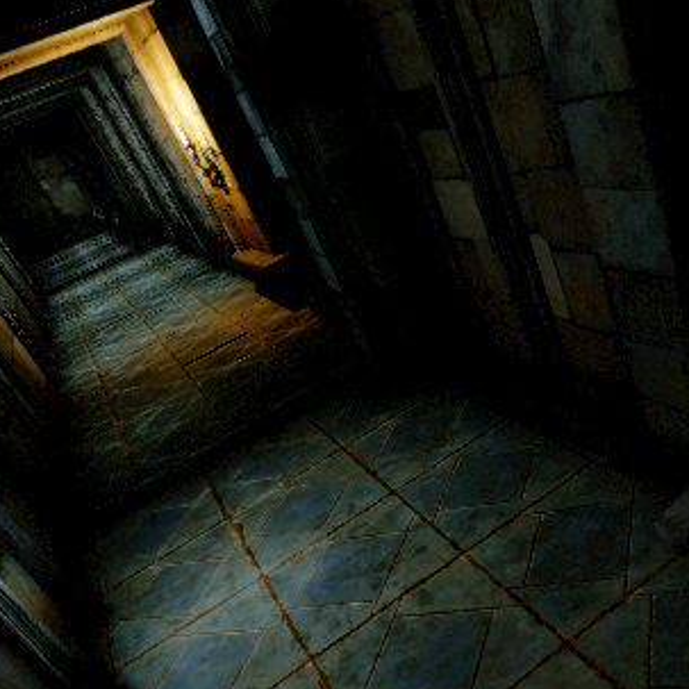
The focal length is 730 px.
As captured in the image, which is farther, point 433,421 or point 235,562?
point 433,421

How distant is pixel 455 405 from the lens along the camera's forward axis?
5.29 metres

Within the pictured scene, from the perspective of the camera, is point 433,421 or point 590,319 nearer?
point 590,319

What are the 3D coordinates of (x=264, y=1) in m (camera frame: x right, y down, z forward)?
(-0.39, -1.97, 4.85)

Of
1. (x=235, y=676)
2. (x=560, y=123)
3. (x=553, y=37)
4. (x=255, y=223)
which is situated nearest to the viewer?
(x=553, y=37)

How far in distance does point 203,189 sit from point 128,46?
203 centimetres

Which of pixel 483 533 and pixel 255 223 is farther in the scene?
pixel 255 223

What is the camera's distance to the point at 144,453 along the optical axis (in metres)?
7.32

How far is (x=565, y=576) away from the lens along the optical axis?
3.22m

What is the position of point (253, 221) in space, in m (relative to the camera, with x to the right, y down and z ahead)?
(-1.02, -1.46, 9.97)

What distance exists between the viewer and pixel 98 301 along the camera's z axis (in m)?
16.2

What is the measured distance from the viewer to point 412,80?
4461 mm

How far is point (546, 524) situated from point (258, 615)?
1.70 m

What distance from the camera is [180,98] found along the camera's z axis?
995 cm

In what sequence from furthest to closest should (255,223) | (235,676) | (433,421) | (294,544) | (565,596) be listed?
(255,223) > (433,421) > (294,544) > (235,676) > (565,596)

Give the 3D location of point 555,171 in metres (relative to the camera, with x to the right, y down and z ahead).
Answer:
(1.05, -0.82, 3.56)

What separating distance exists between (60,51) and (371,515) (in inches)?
309

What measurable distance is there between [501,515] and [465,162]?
78.5 inches

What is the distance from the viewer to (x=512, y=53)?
346 centimetres

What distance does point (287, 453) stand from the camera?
228 inches

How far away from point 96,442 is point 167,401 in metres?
0.82

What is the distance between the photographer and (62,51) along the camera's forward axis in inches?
396

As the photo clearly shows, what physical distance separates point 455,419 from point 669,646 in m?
2.64
